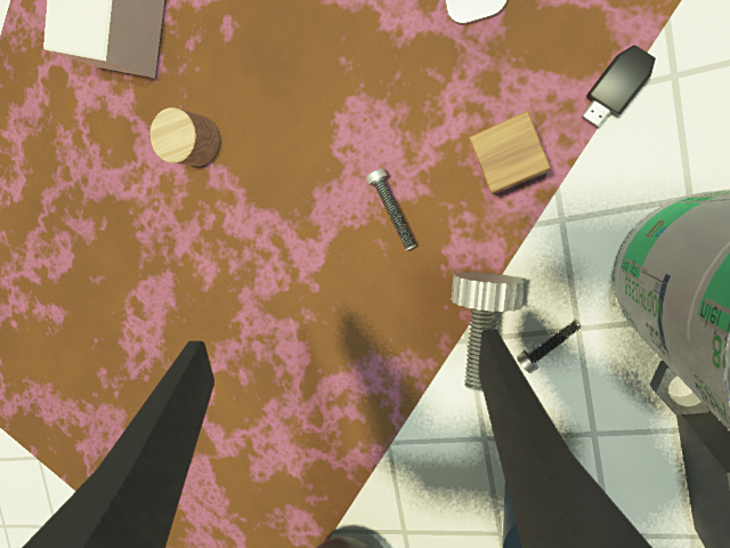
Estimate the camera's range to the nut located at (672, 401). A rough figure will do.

8 inches

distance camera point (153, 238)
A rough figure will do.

11 inches

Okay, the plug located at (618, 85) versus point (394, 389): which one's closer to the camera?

The plug located at (618, 85)

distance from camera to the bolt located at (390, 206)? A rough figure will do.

9 inches

